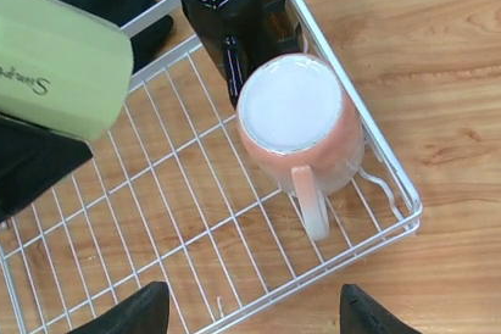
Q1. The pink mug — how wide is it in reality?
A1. 0.075m

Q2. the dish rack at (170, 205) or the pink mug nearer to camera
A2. the pink mug

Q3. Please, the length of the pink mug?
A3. 0.111m

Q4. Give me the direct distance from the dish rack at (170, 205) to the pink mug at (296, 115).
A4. 0.211m

